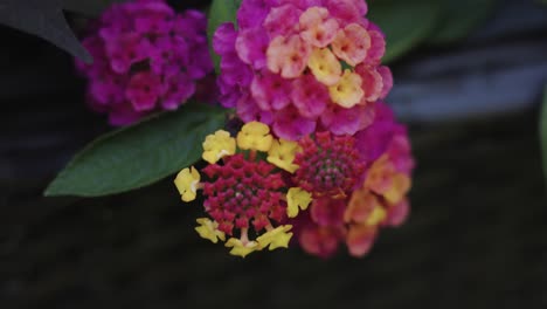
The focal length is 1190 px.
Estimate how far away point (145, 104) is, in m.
0.207
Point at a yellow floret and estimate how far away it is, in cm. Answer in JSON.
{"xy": [255, 137], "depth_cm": 18.5}
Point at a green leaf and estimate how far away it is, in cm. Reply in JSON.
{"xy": [138, 152], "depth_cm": 20.3}
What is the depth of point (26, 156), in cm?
23.5
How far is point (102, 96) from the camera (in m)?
0.209
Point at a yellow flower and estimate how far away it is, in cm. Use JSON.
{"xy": [352, 43], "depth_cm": 18.6}
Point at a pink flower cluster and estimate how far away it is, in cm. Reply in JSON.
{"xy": [364, 194], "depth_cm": 21.8}
